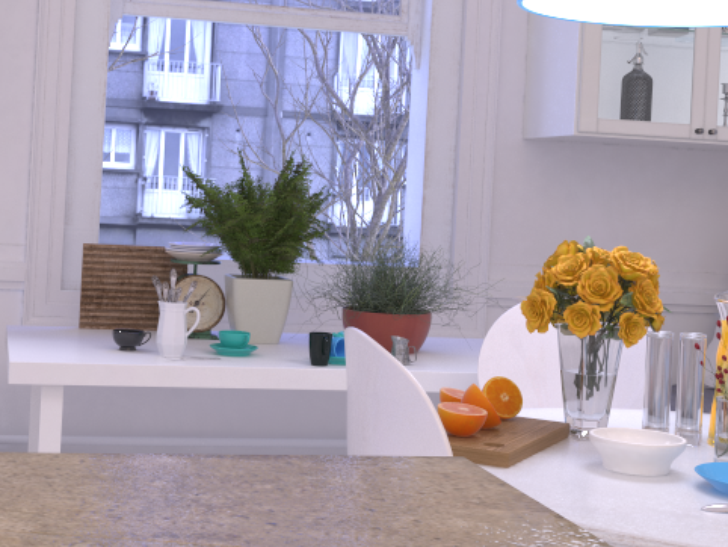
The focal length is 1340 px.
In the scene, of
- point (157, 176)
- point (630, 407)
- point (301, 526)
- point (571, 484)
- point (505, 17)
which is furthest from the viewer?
point (157, 176)

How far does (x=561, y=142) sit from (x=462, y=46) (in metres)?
0.45

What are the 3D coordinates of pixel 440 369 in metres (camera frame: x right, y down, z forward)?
(0.18, 0.23, 3.27)

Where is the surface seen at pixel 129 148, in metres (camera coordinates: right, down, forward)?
(-1.29, -0.69, 7.29)

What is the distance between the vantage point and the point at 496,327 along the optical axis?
10.1 ft

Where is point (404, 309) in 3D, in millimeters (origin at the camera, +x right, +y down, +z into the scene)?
(103, 91, 3530)

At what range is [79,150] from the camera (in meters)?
3.99

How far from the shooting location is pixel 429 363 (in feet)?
11.1

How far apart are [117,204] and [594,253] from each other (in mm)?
5232

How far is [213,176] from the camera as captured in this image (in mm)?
7429

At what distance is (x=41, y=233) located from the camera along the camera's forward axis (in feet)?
12.9

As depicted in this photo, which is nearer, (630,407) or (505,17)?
(630,407)

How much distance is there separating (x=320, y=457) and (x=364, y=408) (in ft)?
2.92

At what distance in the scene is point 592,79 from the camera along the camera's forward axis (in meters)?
3.95

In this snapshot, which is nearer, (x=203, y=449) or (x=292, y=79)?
(x=203, y=449)

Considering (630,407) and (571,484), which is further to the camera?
(630,407)

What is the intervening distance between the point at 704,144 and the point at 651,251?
48 centimetres

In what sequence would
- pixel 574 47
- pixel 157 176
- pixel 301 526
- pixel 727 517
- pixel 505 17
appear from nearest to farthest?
pixel 301 526 < pixel 727 517 < pixel 574 47 < pixel 505 17 < pixel 157 176

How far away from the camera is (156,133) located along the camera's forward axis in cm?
732

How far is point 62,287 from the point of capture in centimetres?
401

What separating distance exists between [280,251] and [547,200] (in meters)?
1.21

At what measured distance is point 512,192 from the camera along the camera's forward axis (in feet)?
14.2

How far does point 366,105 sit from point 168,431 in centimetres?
388
